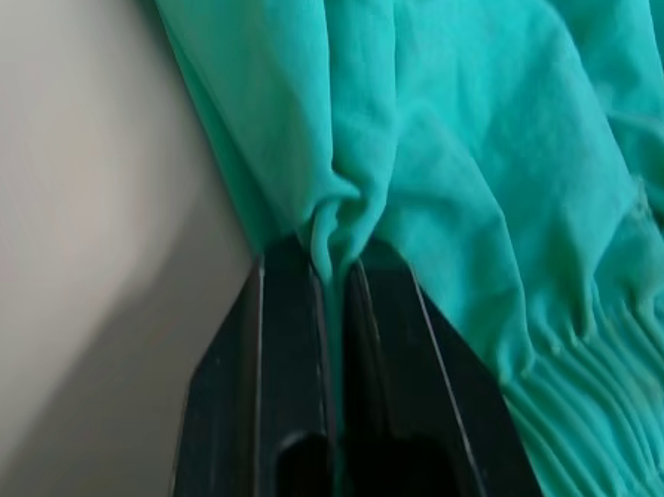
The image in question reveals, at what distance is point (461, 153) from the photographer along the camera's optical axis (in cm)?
10.5

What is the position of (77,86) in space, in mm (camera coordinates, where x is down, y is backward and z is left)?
(-26, -90, 41)

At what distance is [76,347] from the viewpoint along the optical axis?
0.261ft

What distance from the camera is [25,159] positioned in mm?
83

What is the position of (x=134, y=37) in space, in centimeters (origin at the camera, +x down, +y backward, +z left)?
(-3.6, -9.7, 3.4)

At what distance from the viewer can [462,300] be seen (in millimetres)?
101

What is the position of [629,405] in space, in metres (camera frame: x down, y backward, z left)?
(0.026, -0.102, -0.049)

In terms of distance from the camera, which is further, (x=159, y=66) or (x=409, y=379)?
(x=159, y=66)

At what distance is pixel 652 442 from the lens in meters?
0.101

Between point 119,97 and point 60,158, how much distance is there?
0.015m

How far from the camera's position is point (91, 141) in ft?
0.293

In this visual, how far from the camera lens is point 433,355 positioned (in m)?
0.068

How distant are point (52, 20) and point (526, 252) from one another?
0.093 metres

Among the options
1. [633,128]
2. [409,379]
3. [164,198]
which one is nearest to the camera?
[409,379]

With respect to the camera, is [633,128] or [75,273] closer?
[75,273]

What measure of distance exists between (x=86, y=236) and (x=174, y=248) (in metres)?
0.014

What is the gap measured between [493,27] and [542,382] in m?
0.074

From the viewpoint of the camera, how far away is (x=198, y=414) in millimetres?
61

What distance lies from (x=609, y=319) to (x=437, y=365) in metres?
0.061

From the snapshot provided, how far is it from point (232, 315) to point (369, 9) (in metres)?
0.054

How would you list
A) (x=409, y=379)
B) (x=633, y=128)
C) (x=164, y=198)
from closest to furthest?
(x=409, y=379)
(x=164, y=198)
(x=633, y=128)

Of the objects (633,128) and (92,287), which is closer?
(92,287)

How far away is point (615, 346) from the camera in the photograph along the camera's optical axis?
10.9 centimetres
